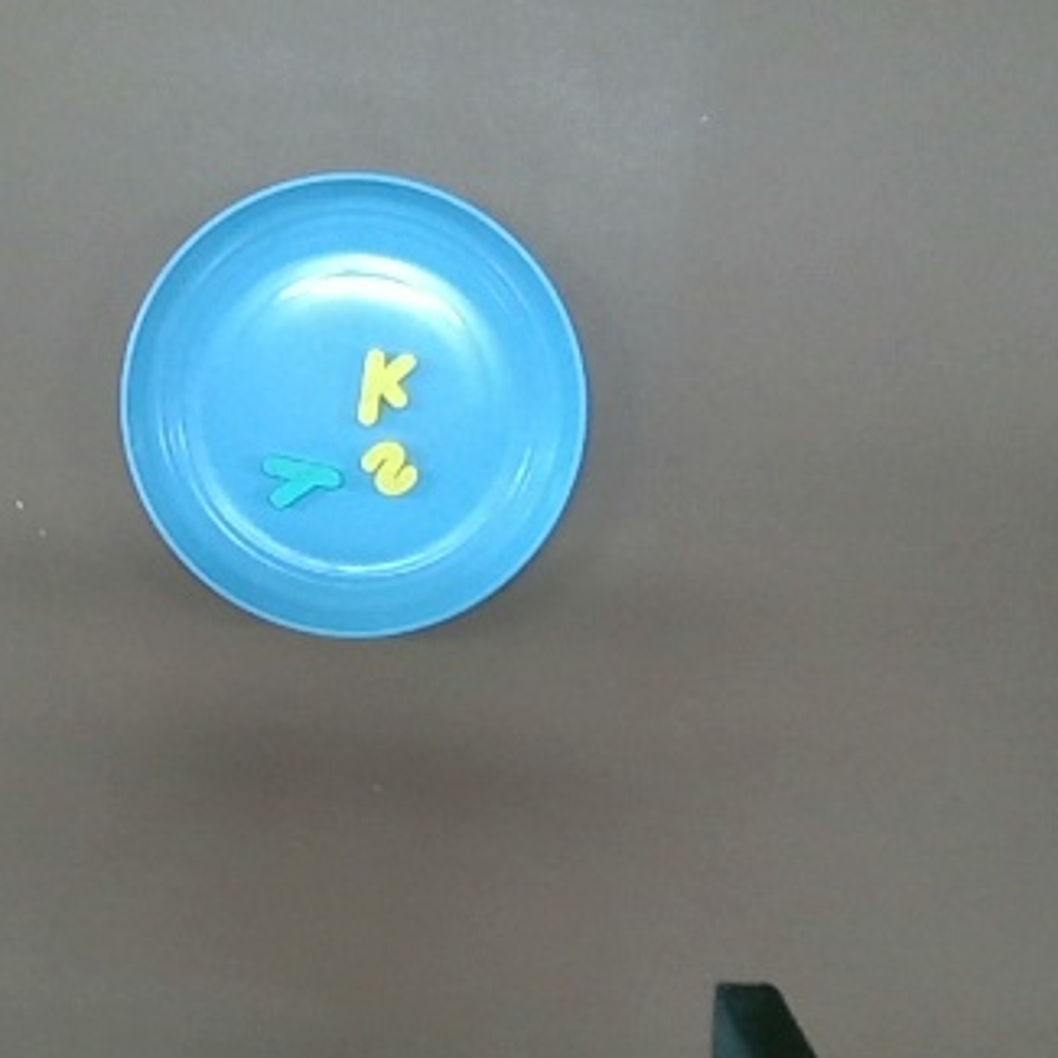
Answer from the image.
> Looking at the picture, what's the actual width of the blue plate? Use m.
0.198
> How far off is the blue plate from whoever took this picture? Use m.
0.553
